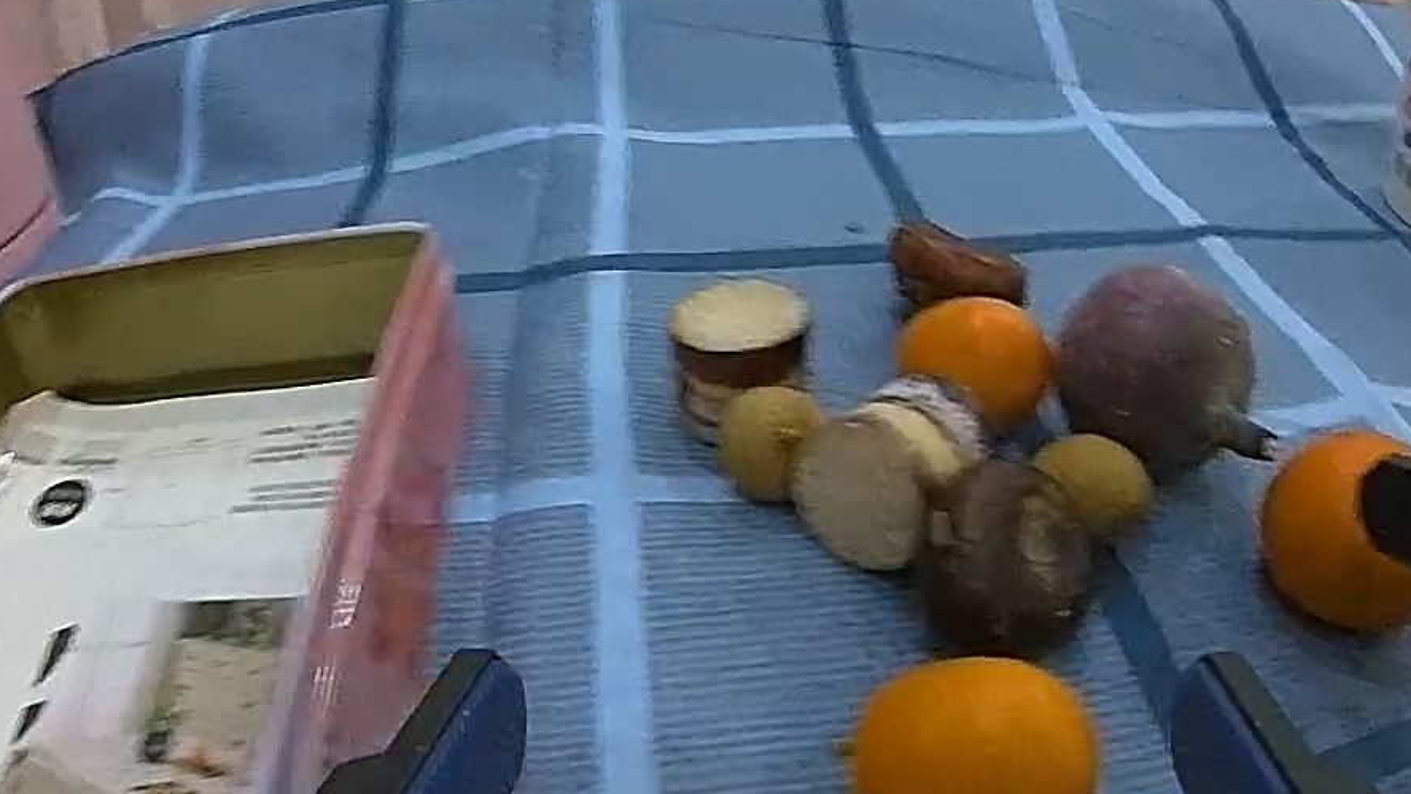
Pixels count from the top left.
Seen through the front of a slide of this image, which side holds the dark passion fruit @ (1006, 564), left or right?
right
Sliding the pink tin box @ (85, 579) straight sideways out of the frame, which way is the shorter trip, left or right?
left
